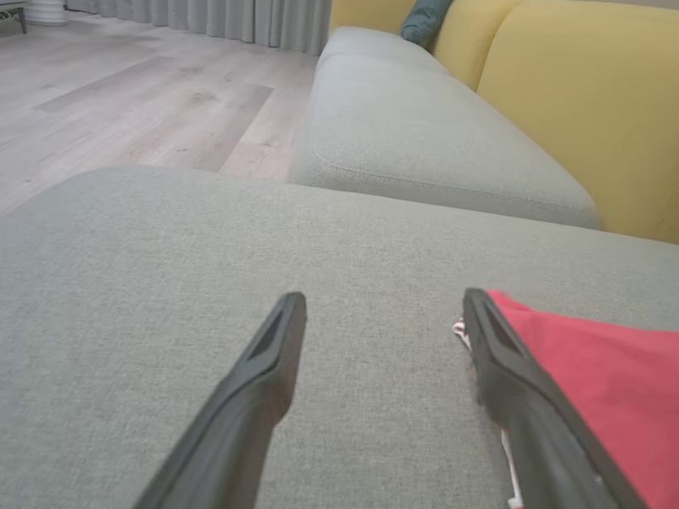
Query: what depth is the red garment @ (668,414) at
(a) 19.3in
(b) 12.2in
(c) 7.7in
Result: c
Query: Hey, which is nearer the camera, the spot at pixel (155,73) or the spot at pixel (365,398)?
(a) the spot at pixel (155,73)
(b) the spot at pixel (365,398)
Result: b
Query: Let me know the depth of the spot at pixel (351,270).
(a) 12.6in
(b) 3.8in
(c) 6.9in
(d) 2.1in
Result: a
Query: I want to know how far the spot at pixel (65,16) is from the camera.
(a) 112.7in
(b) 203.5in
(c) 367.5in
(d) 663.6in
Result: a
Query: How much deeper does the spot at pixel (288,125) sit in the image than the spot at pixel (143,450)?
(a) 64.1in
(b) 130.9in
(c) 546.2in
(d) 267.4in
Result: a
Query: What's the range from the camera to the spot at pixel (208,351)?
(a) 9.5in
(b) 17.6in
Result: a
